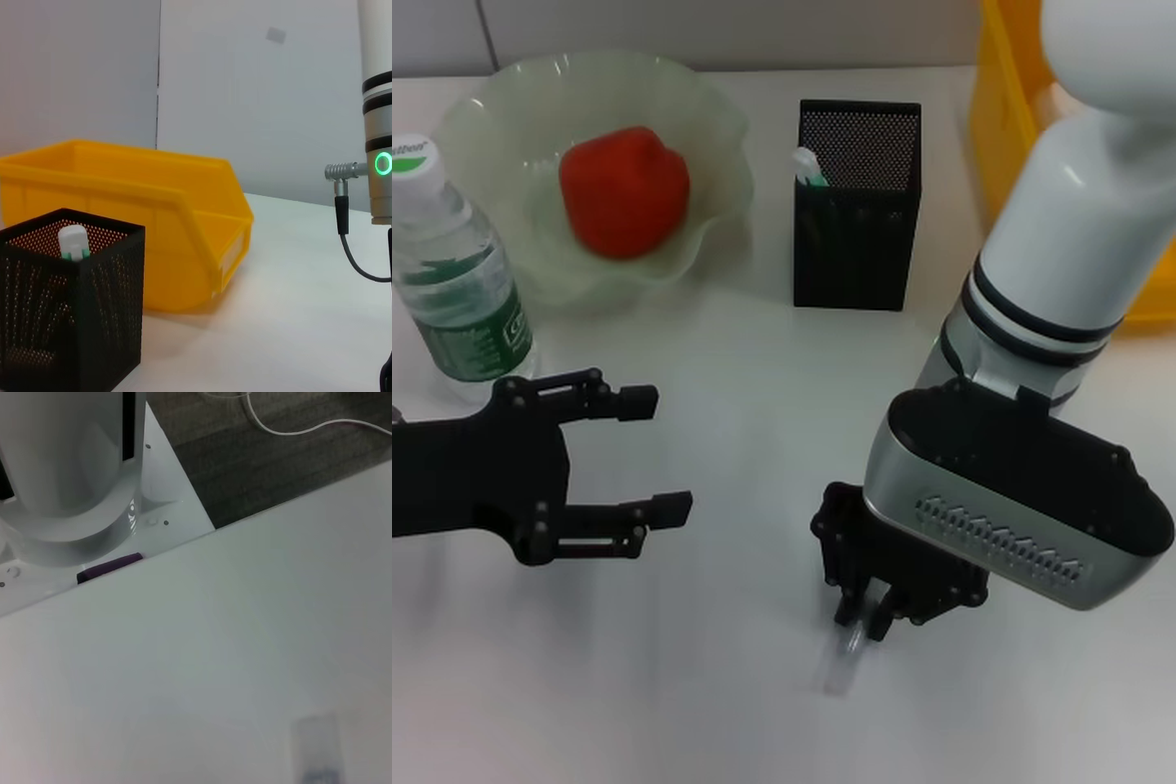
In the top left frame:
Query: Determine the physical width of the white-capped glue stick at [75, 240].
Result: 15 mm.
